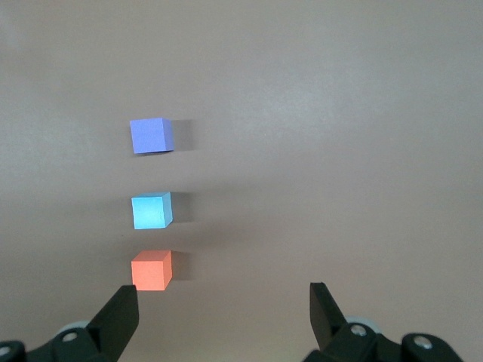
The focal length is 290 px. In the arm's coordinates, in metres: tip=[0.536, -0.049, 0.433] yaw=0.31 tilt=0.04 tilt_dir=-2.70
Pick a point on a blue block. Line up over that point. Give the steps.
Blue block: pixel (152, 207)
Where the gripper would land: (244, 185)
Error right in the picture ≈ -0.167 m
Error up in the picture ≈ -0.030 m
Picture right, in the arm's axes = (cos(yaw), sin(yaw)) = (cos(0.31), sin(0.31)) = (0.952, 0.305)
Picture up, in the arm's axes = (-sin(yaw), cos(yaw)) = (-0.305, 0.952)
Move = error right * picture right + error up * picture up = -0.167 * (0.952, 0.305) + (-0.030) * (-0.305, 0.952) = (-0.150, -0.079) m
Goal = tip + move = (0.536, -0.049) + (-0.150, -0.079) = (0.386, -0.128) m
Distance to move = sqrt((-0.150)^2 + (-0.079)^2) = 0.170 m
Lined up already (within 0.02 m)? 0.170 >= 0.02, so no
